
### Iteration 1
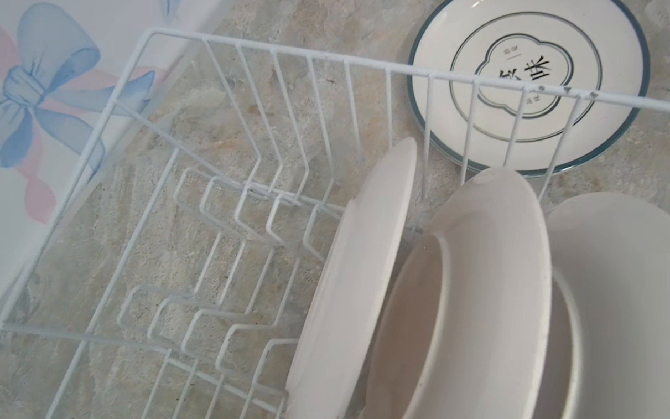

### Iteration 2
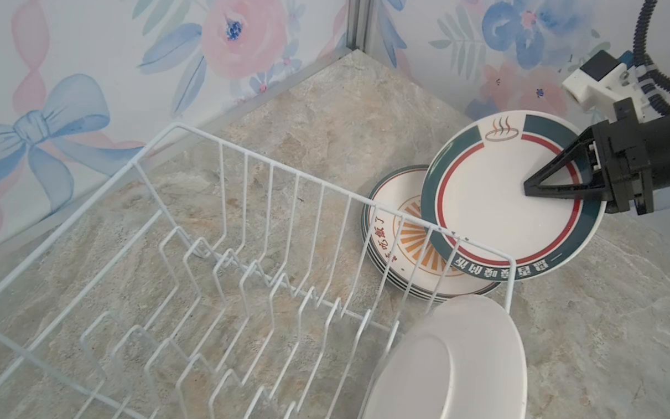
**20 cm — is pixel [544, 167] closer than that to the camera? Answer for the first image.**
no

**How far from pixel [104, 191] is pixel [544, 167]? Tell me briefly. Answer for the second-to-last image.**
The distance is about 40.8 cm.

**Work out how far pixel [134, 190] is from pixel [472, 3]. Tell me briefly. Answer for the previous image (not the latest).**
35.7 cm

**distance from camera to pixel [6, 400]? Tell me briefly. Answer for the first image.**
Approximately 35.1 cm.

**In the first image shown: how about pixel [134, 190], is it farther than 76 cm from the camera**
no

